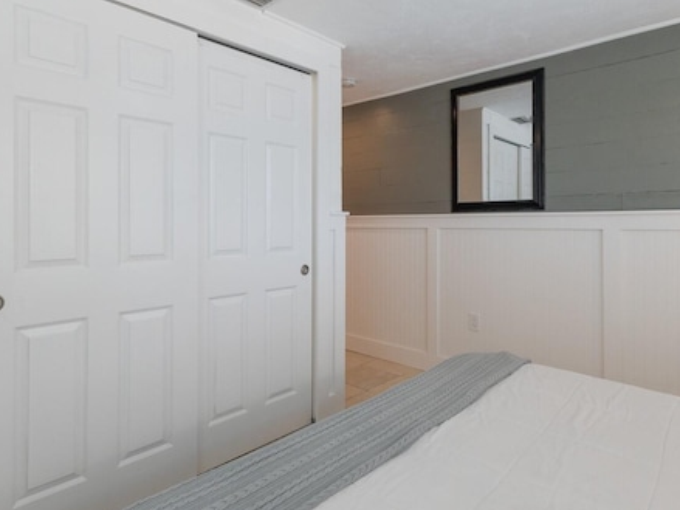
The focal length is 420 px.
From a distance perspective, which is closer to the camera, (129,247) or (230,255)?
(129,247)

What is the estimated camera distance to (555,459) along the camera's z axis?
110 centimetres

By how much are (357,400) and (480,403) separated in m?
1.60

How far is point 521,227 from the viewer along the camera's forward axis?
2896mm

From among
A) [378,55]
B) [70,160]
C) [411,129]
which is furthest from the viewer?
[411,129]

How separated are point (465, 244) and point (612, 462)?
7.25 ft

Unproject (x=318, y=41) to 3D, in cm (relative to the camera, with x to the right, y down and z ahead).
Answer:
(-13, -128, 244)

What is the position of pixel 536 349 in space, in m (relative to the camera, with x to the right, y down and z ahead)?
(1.35, 0.64, 2.90)

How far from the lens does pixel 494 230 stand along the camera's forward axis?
3029 millimetres

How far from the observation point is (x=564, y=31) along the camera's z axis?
2.40 metres

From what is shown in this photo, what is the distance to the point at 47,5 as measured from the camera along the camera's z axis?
5.00 ft

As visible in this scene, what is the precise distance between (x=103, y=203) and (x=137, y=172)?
0.19 meters

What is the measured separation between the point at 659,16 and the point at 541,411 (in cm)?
228

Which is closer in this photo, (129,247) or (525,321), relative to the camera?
(129,247)

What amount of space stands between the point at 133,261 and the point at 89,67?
0.78m

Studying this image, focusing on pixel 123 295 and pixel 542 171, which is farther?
pixel 542 171

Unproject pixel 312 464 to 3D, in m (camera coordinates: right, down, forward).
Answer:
(-0.07, 0.52, 1.08)

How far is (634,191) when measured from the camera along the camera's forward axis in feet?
8.05

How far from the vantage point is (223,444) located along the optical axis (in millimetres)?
2163

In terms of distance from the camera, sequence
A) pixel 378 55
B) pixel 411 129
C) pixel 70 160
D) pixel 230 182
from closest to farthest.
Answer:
1. pixel 70 160
2. pixel 230 182
3. pixel 378 55
4. pixel 411 129

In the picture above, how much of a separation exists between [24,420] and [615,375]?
297cm

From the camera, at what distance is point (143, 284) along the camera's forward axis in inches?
71.7

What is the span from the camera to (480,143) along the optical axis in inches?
122
